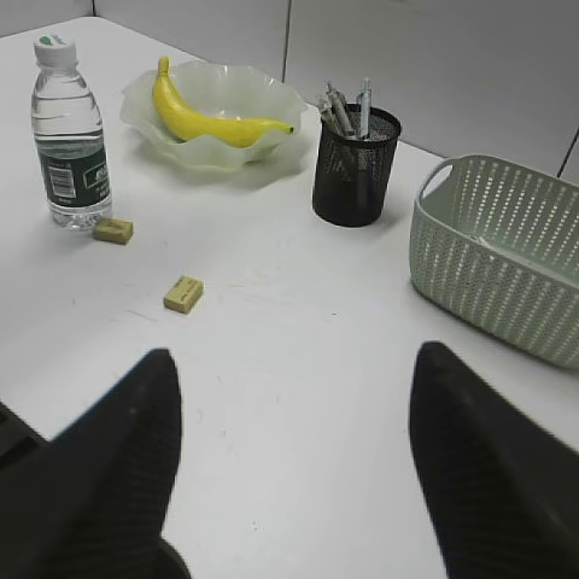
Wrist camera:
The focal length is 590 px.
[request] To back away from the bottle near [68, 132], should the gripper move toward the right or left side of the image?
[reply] right
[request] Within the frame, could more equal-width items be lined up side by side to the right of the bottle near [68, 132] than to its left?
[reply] yes
